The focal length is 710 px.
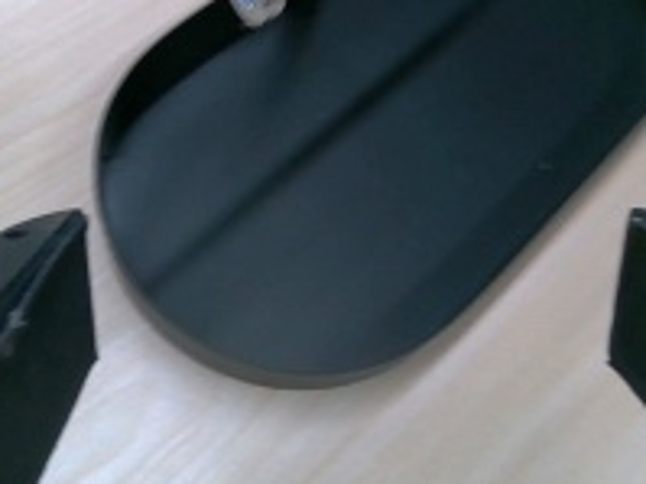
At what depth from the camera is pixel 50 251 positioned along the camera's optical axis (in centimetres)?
8.6

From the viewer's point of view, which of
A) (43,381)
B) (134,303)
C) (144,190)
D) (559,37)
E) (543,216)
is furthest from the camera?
(559,37)

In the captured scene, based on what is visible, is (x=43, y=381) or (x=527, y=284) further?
(x=527, y=284)

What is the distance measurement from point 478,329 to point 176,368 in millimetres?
114

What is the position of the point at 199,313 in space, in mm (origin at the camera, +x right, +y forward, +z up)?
(-45, 255, -26)

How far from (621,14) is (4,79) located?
289 mm

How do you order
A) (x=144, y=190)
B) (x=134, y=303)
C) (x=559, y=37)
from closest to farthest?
(x=134, y=303) → (x=144, y=190) → (x=559, y=37)

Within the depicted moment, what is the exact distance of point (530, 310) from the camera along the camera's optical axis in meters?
0.280

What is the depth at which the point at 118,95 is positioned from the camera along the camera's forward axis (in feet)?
0.832

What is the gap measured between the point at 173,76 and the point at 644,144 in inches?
8.23

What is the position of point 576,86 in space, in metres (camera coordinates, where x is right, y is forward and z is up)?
(0.115, 0.325, 0.071)

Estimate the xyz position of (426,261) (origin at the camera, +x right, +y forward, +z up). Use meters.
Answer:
(0.040, 0.280, -0.007)

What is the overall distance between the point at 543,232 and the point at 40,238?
0.243 meters

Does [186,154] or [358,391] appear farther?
[186,154]

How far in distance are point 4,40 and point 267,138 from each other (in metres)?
0.120

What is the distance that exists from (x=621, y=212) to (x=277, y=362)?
16.0cm

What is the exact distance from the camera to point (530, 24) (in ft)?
1.095

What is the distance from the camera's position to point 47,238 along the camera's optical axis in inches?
3.41

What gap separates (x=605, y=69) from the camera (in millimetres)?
332

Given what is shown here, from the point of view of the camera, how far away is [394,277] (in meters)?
0.275

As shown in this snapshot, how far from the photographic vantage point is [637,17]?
34.8cm

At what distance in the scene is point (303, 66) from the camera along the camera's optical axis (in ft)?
0.997

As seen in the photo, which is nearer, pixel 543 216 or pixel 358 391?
pixel 358 391
